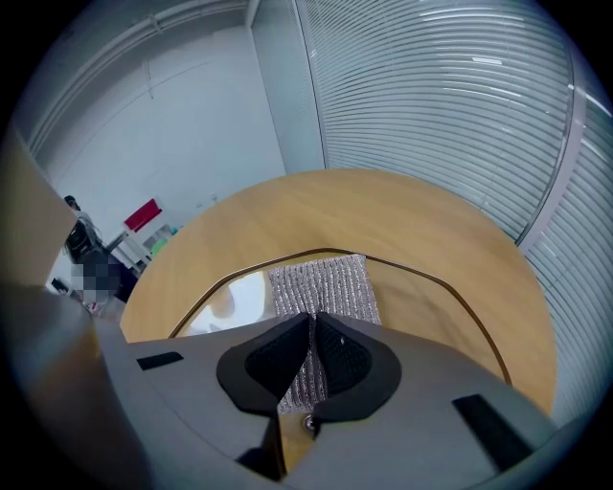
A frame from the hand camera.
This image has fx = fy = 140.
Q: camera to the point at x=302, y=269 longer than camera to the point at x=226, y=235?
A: no
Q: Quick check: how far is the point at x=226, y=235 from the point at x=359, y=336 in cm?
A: 34.5
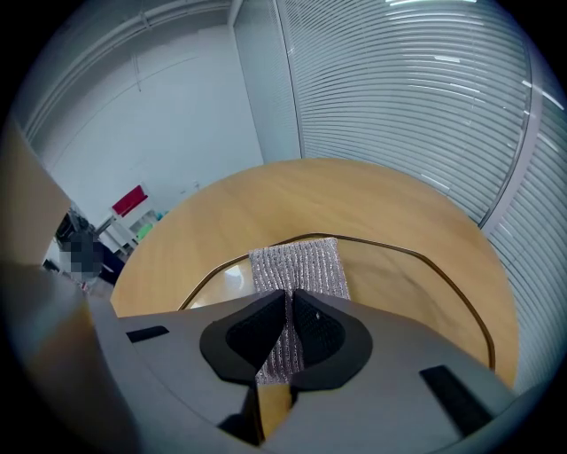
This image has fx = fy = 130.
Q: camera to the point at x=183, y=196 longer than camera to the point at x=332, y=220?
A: yes
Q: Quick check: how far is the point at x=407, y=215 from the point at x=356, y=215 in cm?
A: 11.8
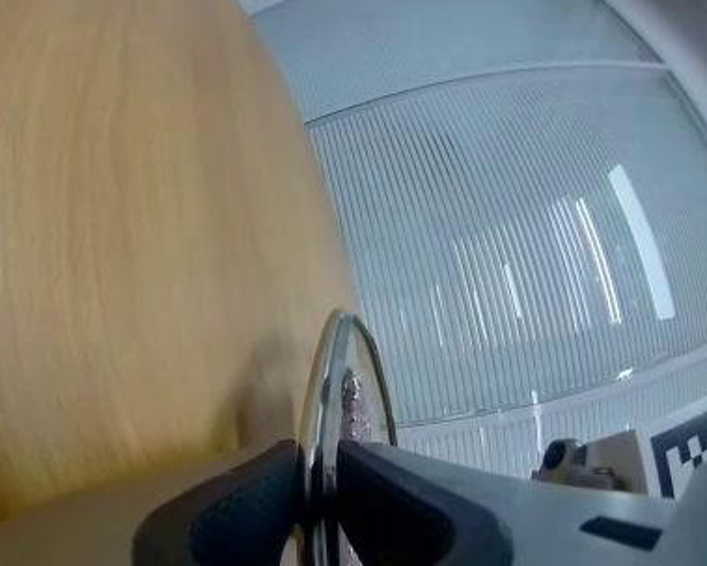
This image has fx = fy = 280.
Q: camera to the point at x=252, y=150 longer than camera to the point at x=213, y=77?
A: yes
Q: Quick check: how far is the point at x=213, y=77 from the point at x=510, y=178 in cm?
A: 84.0
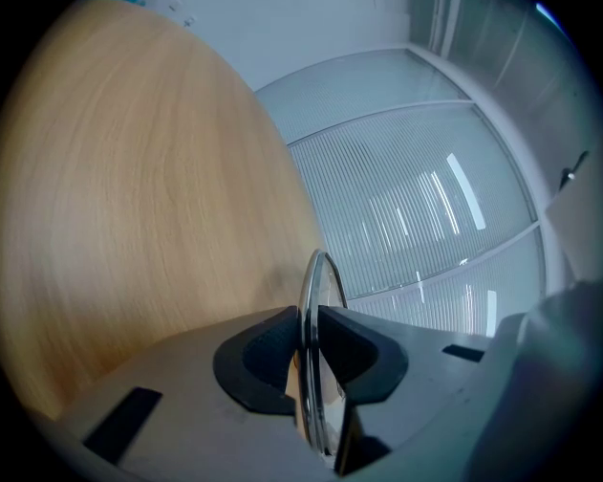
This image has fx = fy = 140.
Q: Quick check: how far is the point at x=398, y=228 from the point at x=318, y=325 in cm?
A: 74.4
